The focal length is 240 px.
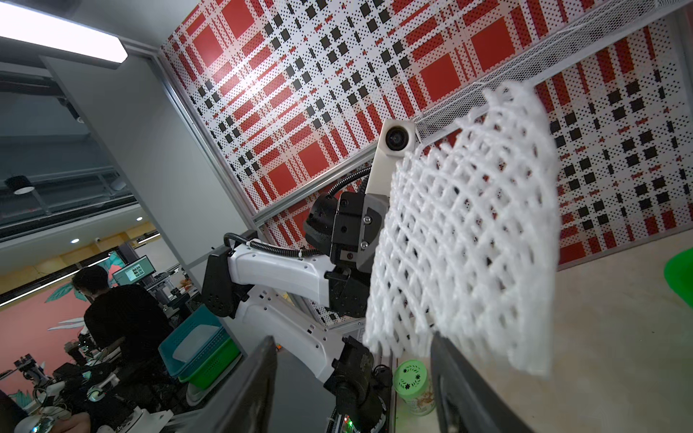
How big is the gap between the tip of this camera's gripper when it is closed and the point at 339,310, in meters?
0.254

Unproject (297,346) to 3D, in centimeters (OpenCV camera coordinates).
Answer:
(-8.8, 21.4, 41.5)

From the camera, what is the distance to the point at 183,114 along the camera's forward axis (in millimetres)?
695

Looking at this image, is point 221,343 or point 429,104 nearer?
point 429,104

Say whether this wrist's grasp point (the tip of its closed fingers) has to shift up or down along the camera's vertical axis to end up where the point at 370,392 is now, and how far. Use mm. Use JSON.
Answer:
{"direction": "down", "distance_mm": 256}

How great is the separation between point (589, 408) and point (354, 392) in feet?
1.062

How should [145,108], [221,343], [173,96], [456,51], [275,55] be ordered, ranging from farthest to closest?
[221,343], [145,108], [173,96], [275,55], [456,51]

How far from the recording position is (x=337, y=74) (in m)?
0.598

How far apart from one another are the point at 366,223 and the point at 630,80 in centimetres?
66.9

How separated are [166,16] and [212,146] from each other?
1.069 ft

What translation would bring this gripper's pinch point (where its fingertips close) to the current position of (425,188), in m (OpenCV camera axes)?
(0.037, -0.062, 0.023)

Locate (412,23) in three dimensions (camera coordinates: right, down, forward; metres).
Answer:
(0.141, -0.390, 0.537)

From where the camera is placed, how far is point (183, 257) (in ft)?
3.026

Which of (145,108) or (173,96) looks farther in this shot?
(145,108)

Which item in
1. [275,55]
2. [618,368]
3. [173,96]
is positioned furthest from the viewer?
[173,96]

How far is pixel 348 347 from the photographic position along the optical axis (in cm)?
44.4

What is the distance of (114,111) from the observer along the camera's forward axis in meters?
0.785

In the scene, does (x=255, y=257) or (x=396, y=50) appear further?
(x=396, y=50)

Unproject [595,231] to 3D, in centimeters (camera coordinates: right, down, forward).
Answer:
(58.5, 4.1, 57.4)

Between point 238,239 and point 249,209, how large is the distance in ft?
1.185

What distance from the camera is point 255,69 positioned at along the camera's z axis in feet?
2.092

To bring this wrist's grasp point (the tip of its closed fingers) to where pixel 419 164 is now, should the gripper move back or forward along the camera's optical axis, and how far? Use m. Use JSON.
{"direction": "forward", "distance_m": 0.032}

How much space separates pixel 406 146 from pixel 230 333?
1.093 m

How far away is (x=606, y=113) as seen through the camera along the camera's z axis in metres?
0.510

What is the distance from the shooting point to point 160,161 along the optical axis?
806 mm

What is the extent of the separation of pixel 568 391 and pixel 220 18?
3.266 feet

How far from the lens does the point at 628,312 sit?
399mm
